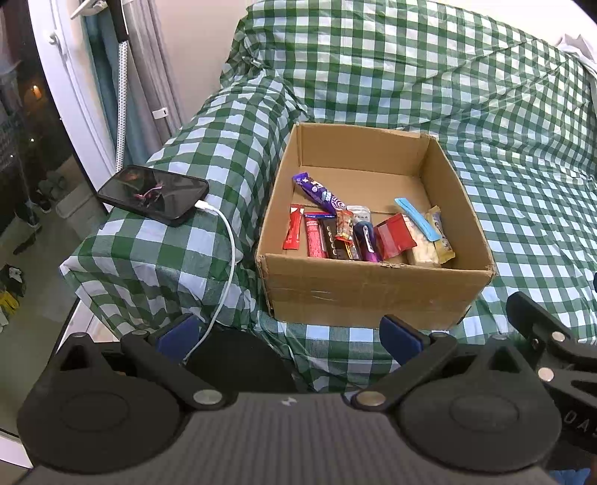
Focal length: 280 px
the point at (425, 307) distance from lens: 31.1 centimeters
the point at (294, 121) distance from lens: 67.3 centimeters
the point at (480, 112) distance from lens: 59.1 centimeters
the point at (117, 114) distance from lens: 69.6 centimeters
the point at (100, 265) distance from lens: 27.3 centimeters
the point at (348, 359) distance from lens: 34.9 centimeters
